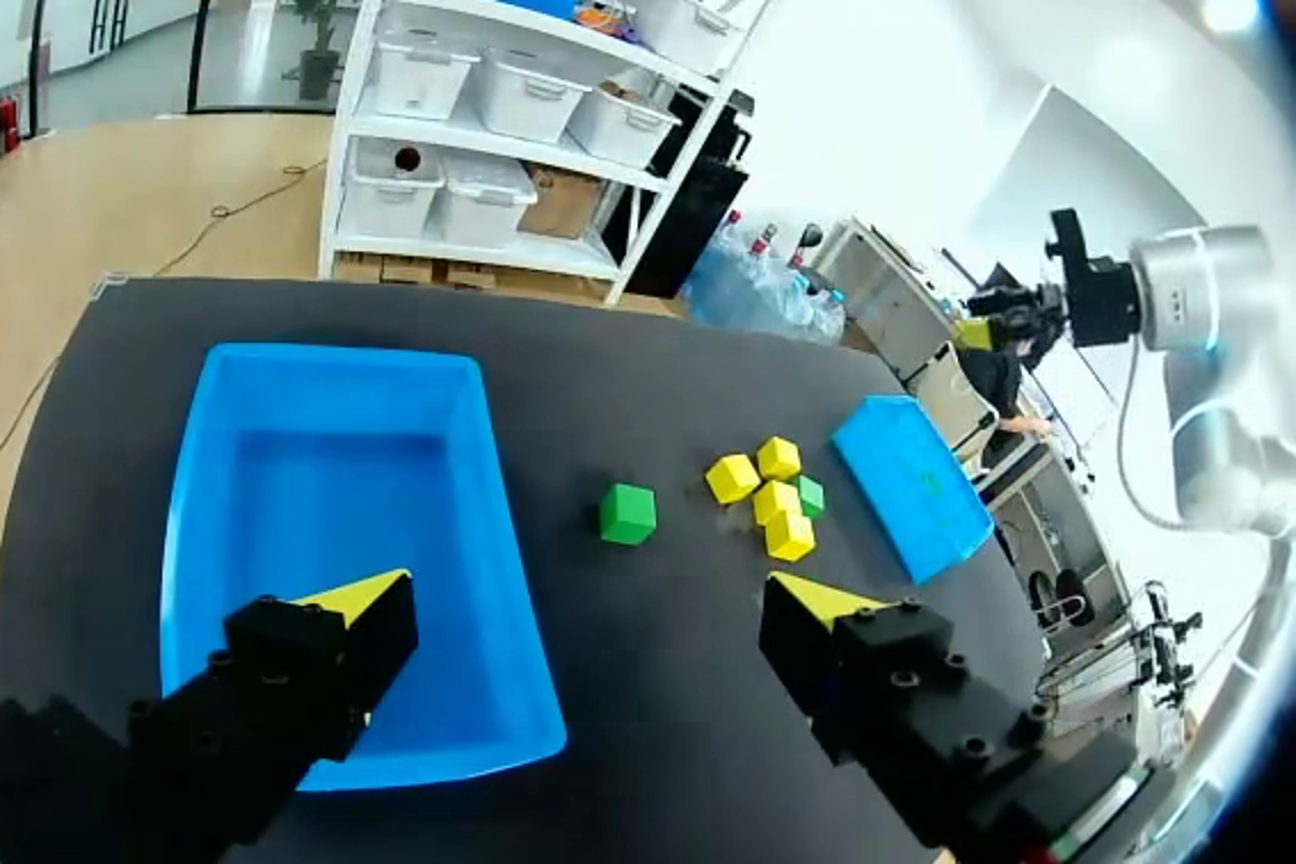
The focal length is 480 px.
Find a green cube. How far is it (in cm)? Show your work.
Location: (627, 508)
Endpoints: (628, 485), (628, 545)
Size in pixels = 545 − 485 = 60 px
Real size ≈ 4.2 cm
Depth = focal length × real size ÷ size in pixels = 480 × 4.2 ÷ 60 = 33.6 cm
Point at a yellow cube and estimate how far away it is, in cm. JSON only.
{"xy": [730, 478], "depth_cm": 38.7}
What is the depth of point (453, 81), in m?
1.103
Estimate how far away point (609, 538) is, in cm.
32.5
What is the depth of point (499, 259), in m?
1.604
